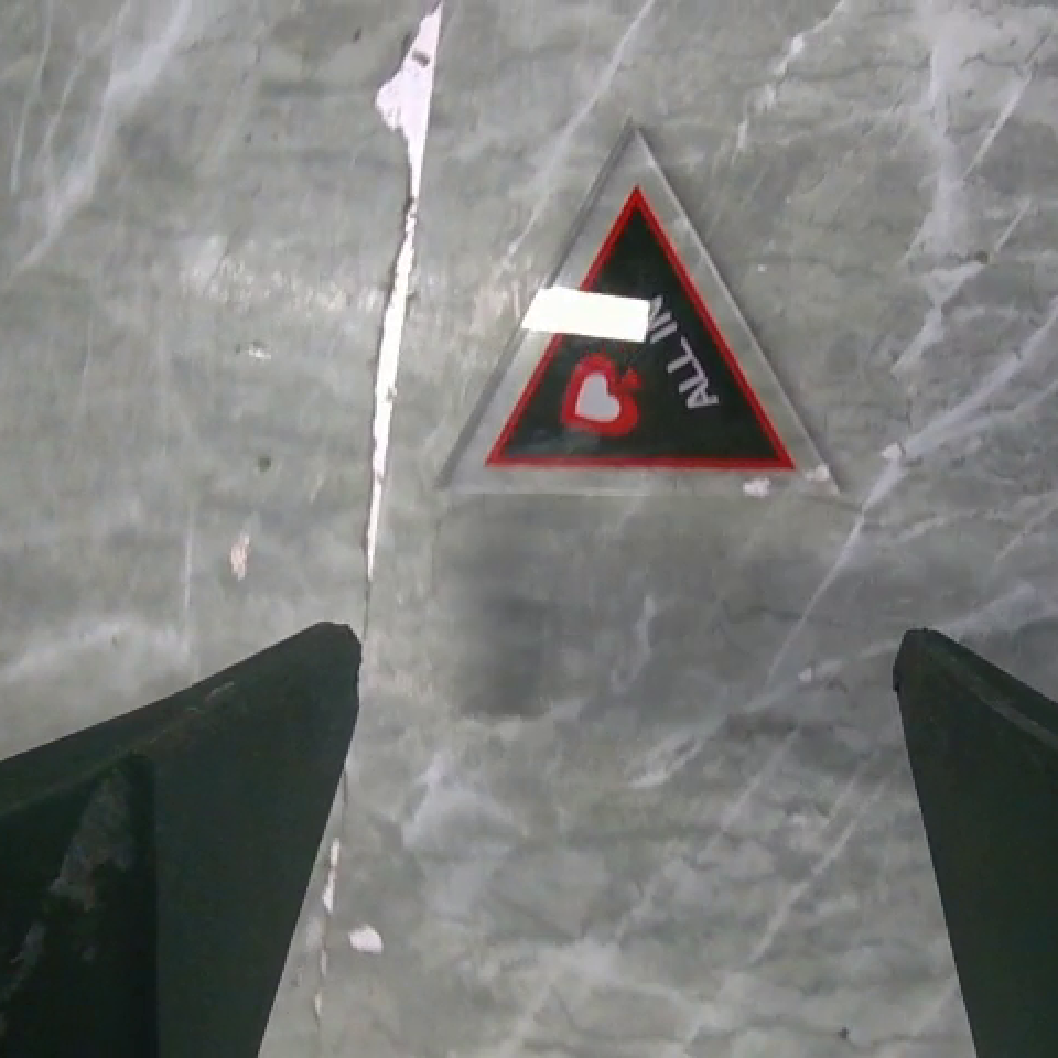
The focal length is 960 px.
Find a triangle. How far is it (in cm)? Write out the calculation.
Position in the image: (611, 417)
Endpoints: (640, 133), (640, 494)
Size in pixels = 494 - 133 = 361 px
Actual size ≈ 6.2 cm
Depth = focal length · actual size / size in pixels = 960 · 6.2 / 361 = 16.5 cm
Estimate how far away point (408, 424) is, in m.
0.175
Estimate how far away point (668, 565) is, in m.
0.174
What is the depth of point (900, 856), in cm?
17.9
